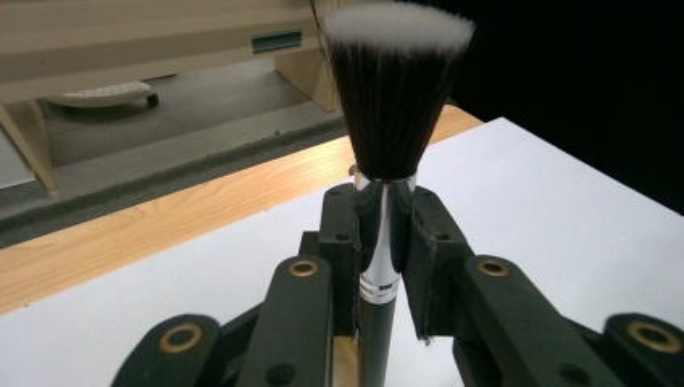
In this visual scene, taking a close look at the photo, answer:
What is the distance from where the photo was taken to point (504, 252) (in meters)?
0.338

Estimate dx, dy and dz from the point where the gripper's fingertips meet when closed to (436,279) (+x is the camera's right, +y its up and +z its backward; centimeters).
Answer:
(1.1, -1.1, 3.8)

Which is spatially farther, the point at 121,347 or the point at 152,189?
the point at 152,189

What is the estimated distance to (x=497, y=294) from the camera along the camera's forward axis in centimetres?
6.0

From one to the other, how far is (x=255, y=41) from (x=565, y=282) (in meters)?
1.330

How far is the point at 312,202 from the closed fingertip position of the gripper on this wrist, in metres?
0.260

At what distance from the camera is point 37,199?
1.185 meters

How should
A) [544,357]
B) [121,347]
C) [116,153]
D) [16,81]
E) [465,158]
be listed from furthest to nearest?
[116,153] → [16,81] → [465,158] → [121,347] → [544,357]

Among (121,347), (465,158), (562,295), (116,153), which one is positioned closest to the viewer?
(121,347)

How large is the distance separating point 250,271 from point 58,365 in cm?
14.0

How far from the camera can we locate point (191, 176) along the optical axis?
4.334ft

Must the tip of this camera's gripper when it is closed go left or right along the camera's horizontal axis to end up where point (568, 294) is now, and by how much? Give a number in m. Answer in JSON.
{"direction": "right", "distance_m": 0.191}

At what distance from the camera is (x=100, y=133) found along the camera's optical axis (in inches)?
58.43

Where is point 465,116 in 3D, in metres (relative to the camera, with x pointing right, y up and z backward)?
(0.202, 0.126, -0.575)

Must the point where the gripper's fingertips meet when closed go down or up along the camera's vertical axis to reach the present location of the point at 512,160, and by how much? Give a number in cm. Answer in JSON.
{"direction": "up", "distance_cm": 5.1}

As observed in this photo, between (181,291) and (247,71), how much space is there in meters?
1.957

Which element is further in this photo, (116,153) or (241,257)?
(116,153)

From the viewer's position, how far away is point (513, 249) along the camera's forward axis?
13.49 inches

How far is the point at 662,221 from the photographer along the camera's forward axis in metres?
0.387

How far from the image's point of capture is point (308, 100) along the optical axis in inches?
71.59

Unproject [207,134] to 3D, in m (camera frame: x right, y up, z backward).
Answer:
(-0.593, 0.259, -1.532)

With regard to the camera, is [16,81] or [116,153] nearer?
[16,81]

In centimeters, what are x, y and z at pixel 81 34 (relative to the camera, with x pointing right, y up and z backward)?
(-77.3, 47.1, -102.7)

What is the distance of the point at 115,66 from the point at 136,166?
379mm

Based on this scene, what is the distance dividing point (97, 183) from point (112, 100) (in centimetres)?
46.0

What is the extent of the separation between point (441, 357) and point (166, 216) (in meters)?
0.296

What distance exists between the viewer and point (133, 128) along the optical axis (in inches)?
60.08
